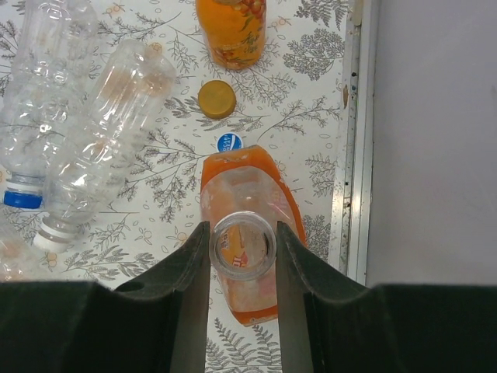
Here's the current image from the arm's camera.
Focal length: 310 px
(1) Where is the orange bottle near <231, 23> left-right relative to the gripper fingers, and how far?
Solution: left 0.014 m
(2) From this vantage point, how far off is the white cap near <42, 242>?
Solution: 0.277 m
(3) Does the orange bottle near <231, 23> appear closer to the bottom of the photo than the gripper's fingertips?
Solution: nope
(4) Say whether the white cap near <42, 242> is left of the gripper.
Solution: yep
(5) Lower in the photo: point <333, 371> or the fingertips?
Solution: point <333, 371>
